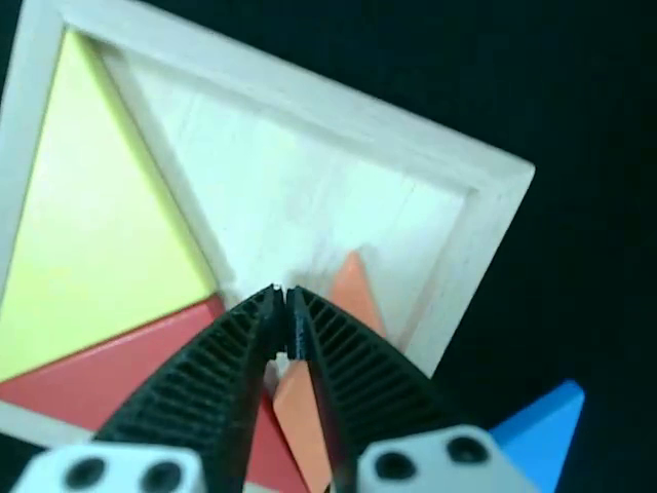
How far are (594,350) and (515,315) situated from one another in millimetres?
25

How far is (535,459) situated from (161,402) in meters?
0.107

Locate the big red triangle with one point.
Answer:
(114,359)

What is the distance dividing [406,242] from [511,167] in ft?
0.104

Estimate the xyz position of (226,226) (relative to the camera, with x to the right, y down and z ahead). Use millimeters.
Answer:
(-25, -3, 122)

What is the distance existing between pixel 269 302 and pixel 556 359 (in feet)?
0.272

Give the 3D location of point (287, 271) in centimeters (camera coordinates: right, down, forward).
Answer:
(-0.9, 0.9, 12.6)

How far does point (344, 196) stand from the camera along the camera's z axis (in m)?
0.120

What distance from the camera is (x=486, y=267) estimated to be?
0.395 feet

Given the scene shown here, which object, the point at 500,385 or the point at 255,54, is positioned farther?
the point at 500,385

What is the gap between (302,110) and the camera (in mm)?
112

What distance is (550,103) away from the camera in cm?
11.5

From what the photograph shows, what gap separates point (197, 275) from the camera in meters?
0.121

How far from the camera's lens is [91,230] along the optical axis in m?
0.117

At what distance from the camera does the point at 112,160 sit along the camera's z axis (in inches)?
4.44

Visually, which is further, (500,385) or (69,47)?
(500,385)

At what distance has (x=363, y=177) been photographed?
0.119m
